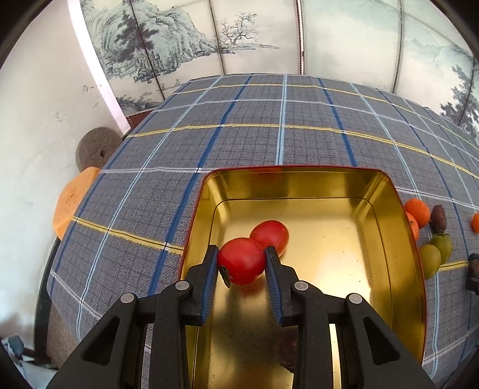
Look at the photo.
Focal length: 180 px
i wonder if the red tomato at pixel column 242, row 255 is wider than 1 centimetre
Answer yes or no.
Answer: yes
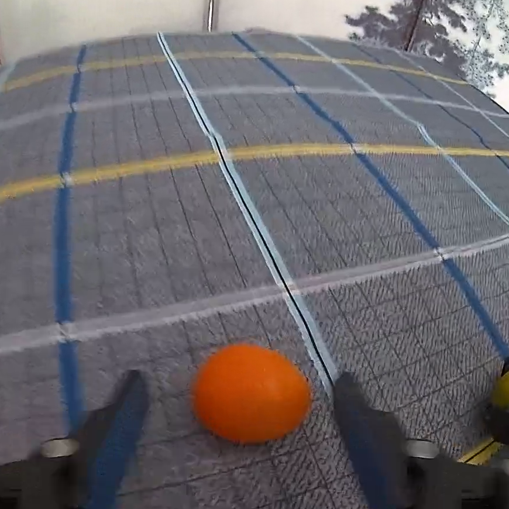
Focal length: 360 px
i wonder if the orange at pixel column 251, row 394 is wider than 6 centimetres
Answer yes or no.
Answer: no
